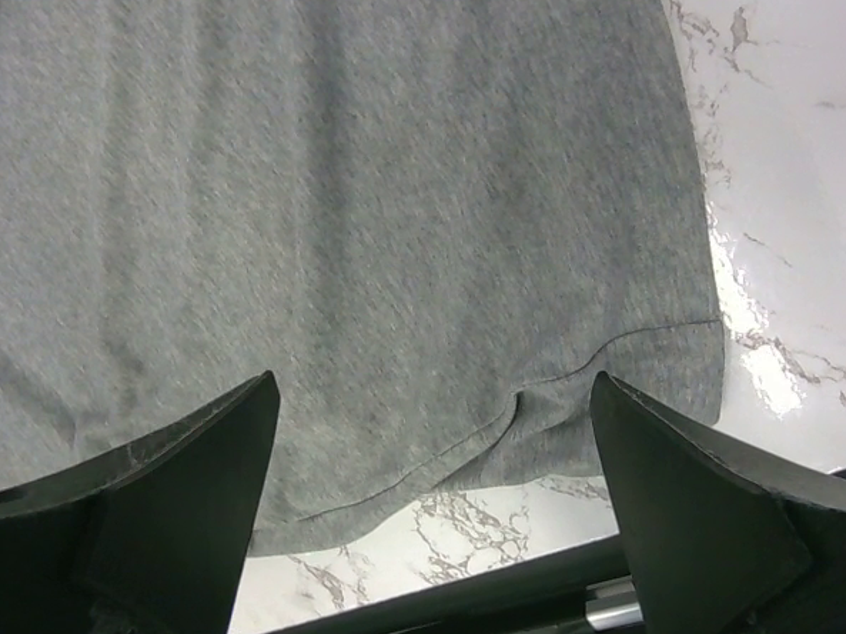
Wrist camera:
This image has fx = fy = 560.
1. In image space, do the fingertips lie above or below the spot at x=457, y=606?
above
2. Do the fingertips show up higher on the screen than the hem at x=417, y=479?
yes
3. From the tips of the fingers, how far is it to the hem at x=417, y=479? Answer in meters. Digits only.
0.147
